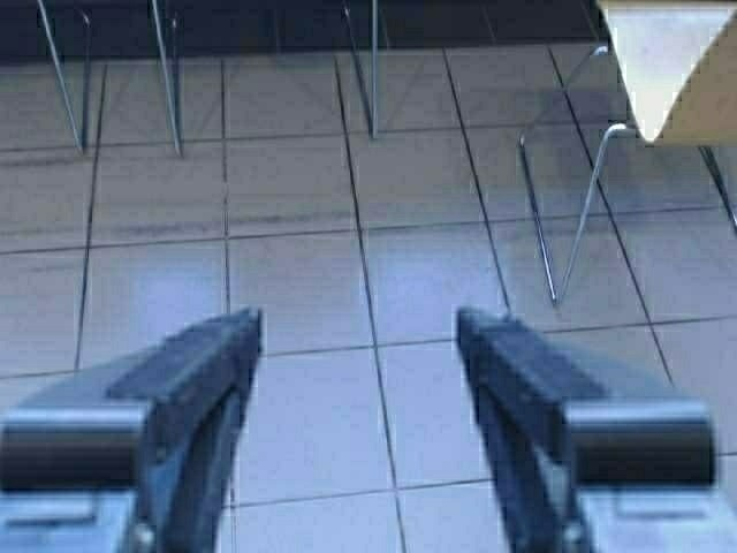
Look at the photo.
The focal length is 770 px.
**Give the 3D distance separating point <475, 250> and point <346, 402>. In centimetres, please.**
About 44 centimetres, straight-line.

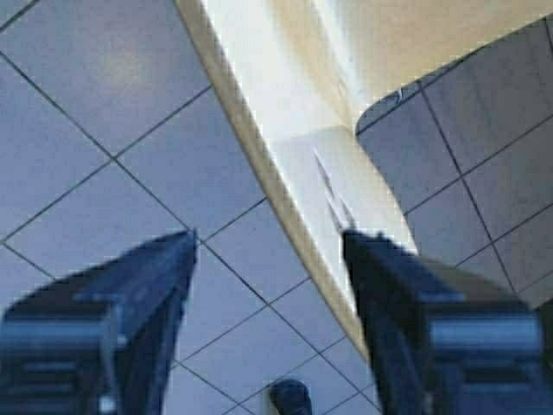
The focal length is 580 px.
**Give the 3D distance separating point <211, 228> and point <15, 91>. In centimetres, please.**
About 47 centimetres, straight-line.

